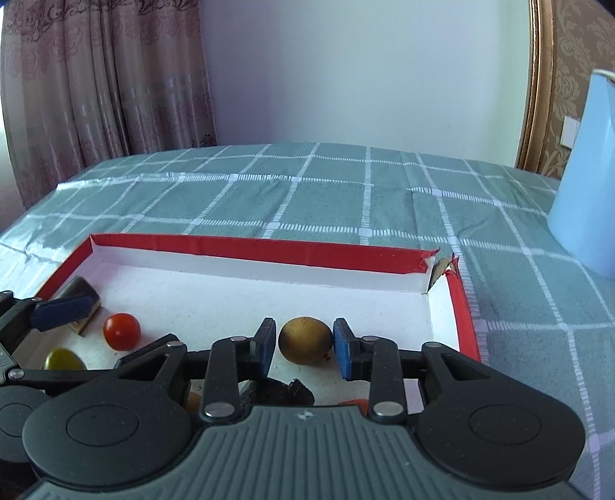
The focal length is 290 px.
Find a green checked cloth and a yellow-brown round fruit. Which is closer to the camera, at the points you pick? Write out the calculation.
Green checked cloth: pixel (327, 192), depth ≈ 33.8 cm
Yellow-brown round fruit: pixel (305, 339), depth ≈ 13.2 cm
Comparison: 13.2 < 33.8
Closer to the camera: yellow-brown round fruit
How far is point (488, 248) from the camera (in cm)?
24.3
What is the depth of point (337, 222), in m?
0.286
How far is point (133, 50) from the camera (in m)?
0.658
